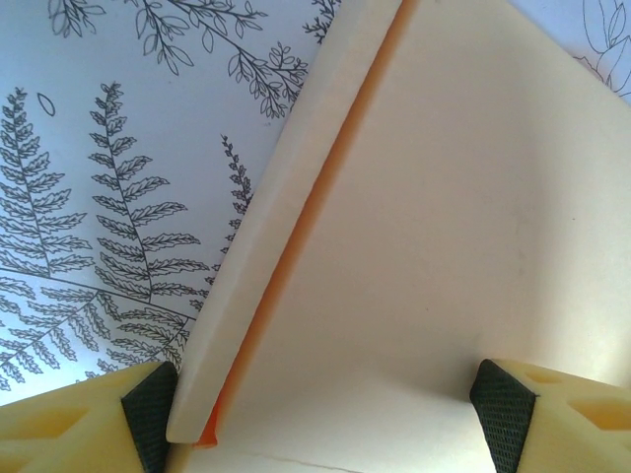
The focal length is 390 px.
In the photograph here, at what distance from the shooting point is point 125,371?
0.276 feet

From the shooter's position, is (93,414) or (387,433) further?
(387,433)

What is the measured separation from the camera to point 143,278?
4.09 inches

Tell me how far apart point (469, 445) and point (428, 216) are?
0.254 feet

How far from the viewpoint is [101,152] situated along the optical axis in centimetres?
9.4

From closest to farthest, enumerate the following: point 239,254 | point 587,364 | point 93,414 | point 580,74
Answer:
point 93,414, point 239,254, point 580,74, point 587,364

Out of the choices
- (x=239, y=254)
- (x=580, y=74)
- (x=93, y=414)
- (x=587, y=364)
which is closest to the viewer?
(x=93, y=414)

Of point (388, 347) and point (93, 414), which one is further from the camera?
point (388, 347)

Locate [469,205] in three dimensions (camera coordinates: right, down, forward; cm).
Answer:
(4.2, -0.9, 10.5)

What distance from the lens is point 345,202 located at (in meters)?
0.089

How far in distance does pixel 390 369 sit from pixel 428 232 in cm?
3.8

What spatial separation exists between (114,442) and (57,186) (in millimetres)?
62

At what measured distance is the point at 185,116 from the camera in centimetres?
9.8

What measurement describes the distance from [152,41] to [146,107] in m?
0.016

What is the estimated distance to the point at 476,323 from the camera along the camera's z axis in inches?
4.43

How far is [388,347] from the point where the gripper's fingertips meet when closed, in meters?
0.019

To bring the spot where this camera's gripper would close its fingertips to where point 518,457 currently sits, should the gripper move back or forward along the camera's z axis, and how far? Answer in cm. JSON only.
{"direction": "back", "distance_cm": 1.9}

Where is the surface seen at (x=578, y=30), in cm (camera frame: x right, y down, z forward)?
(8.5, -6.8, 12.4)

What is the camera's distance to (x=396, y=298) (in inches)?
3.91

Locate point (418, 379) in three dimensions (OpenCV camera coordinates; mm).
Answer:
(28, 40, 106)

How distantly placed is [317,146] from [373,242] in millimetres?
27

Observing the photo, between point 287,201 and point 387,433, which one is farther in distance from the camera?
point 387,433

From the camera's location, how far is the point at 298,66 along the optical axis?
10.2 centimetres

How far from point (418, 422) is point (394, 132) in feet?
0.265

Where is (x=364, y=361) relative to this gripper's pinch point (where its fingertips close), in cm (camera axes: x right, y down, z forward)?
(1.0, -0.3, 0.4)

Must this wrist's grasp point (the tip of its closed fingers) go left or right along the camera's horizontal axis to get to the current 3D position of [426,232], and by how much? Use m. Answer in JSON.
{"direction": "right", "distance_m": 0.026}

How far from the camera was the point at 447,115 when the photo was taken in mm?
98
